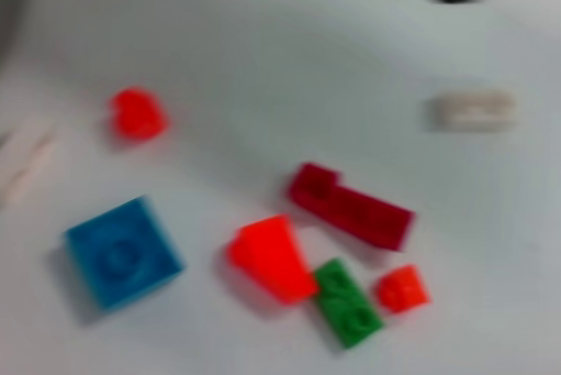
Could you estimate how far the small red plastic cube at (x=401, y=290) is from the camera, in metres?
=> 0.25 m
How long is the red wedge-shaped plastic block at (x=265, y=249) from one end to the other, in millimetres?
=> 31 mm
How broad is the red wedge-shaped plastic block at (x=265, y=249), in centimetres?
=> 2 cm
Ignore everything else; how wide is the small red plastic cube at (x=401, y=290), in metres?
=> 0.02 m
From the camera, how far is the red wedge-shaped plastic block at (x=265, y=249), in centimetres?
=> 25 cm
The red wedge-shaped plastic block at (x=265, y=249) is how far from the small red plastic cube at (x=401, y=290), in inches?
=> 2 in
